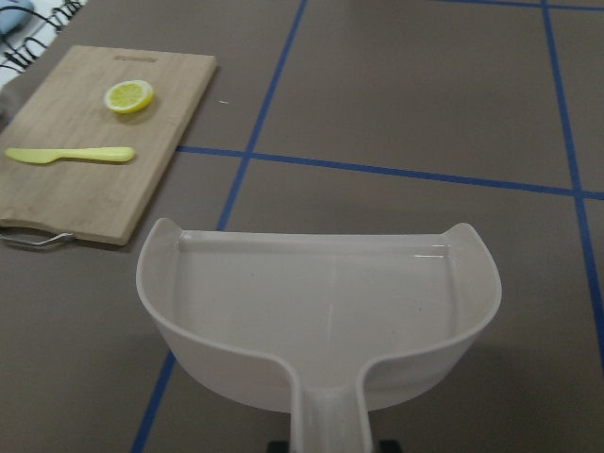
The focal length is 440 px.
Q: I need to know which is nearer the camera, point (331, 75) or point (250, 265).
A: point (250, 265)
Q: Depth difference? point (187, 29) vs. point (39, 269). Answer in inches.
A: 9.7
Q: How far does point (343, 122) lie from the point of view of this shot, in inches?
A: 23.0
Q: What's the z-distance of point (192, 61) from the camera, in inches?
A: 25.5
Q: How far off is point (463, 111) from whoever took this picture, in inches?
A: 23.0
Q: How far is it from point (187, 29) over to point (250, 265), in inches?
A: 22.0
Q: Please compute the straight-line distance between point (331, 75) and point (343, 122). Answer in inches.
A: 4.0
